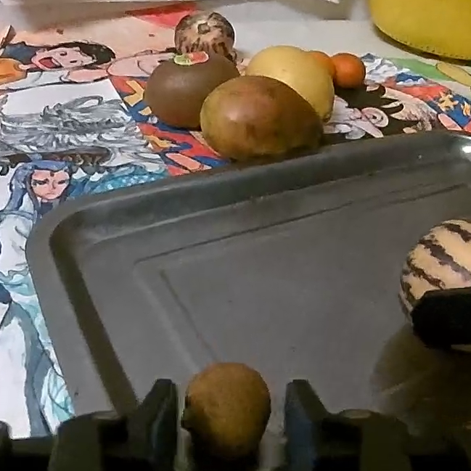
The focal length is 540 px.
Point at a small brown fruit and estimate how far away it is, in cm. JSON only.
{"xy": [227, 409], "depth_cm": 14.9}
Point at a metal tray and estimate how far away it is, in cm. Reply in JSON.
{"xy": [297, 236], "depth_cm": 26.2}
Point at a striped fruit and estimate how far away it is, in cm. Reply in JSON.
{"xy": [469, 280], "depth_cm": 16.8}
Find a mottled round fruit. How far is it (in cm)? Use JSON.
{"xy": [202, 35], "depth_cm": 43.2}
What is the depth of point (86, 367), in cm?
17.2
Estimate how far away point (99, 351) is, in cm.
18.8
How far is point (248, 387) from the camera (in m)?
0.153
